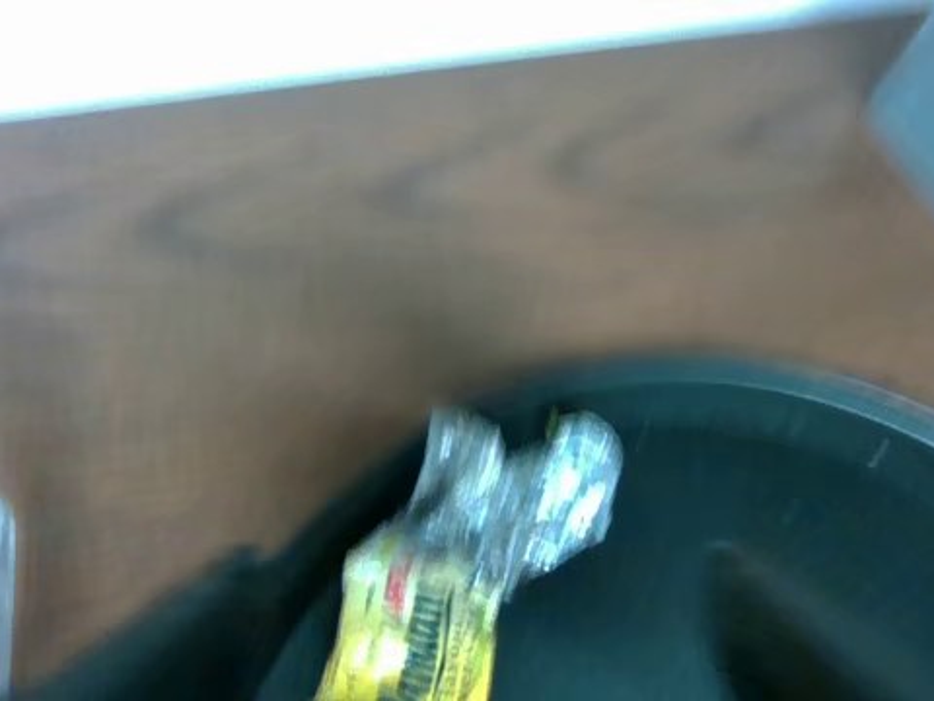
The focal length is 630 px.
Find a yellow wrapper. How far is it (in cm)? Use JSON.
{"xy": [415, 639], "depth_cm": 18.5}
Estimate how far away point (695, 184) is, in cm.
31.8
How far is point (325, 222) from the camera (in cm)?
29.3
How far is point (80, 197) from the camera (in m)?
0.293
